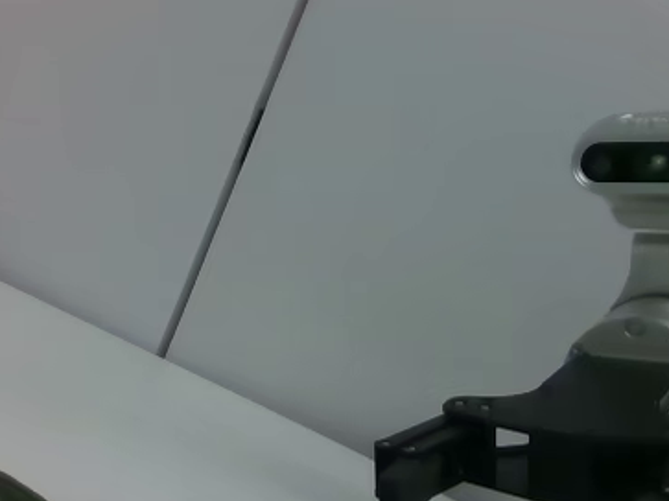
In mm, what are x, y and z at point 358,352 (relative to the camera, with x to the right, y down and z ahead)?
(18, 78, 848)

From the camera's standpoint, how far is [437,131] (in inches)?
32.42

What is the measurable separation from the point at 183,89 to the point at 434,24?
0.192 m

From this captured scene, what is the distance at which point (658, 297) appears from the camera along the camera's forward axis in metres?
0.483

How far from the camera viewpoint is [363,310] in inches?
33.26

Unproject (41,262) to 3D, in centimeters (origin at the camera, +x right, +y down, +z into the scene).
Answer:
(-23.4, 0.9, 88.8)

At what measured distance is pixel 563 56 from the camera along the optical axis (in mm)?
804

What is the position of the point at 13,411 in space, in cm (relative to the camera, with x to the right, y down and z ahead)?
(-18.4, 9.2, 63.1)

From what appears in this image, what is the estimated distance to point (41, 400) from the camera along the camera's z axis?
0.668m

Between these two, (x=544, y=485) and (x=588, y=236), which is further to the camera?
(x=588, y=236)

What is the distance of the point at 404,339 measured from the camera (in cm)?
84.1

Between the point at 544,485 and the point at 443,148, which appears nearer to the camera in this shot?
the point at 544,485

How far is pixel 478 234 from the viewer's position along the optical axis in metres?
0.825

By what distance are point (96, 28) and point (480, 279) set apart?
347 millimetres

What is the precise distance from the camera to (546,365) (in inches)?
32.48

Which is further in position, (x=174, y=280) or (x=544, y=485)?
(x=174, y=280)

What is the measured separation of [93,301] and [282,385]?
166 millimetres

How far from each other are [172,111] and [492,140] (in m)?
0.241

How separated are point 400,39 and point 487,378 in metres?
0.255

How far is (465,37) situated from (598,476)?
47.9 cm

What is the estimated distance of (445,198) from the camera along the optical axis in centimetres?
82.7
